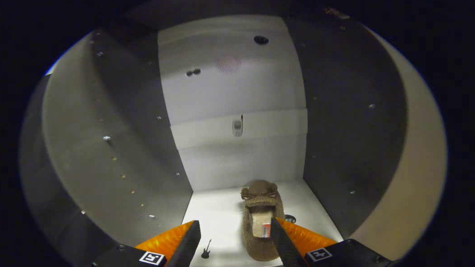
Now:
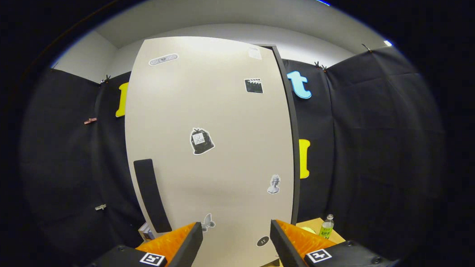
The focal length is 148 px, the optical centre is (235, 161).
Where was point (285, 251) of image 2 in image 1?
on the gripper
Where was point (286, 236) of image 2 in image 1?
on the gripper
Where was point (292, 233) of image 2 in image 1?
on the gripper
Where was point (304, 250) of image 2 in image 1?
on the gripper
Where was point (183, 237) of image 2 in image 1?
on the gripper
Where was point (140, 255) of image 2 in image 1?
on the gripper
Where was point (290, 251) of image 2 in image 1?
on the gripper
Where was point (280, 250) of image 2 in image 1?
on the gripper
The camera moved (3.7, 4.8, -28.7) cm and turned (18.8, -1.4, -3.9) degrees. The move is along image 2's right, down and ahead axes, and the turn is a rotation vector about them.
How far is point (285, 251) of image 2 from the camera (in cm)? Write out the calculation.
Same point in image 1: it moves with the camera, so can't triangulate
Depth by eye ≈ 9.3 cm
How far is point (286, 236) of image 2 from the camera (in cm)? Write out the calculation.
Same point in image 1: it moves with the camera, so can't triangulate
Depth by eye ≈ 10.7 cm
